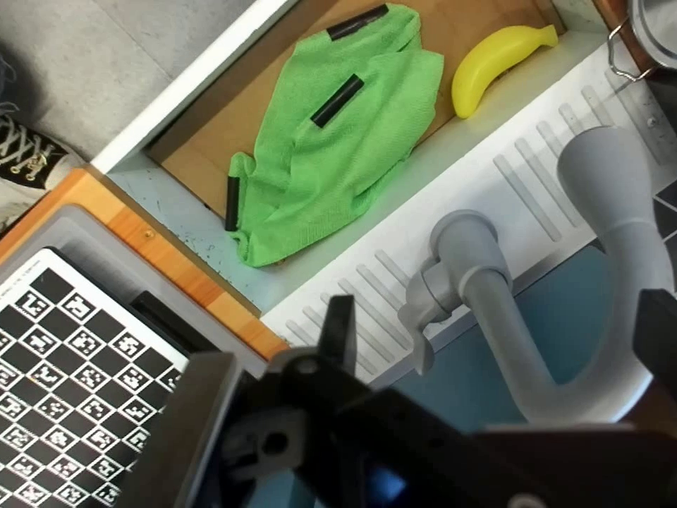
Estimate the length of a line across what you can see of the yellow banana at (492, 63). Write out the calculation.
True span: about 8.3 cm
Edge pixels: (452, 97), (535, 29)
Span in pixels = sqrt((535 - 452)^2 + (97 - 29)^2) = 107 px
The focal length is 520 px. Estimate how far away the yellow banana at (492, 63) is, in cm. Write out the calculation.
Depth = focal length * true span / span in pixels = 520 * 8.3 / 107 = 40.3 cm
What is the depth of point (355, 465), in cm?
9.8
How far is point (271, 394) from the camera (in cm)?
11.3
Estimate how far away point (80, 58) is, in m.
0.83
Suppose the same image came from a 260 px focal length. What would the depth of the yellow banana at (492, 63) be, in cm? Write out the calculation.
Depth = focal length * true span / span in pixels = 260 * 8.3 / 107 = 20.2 cm
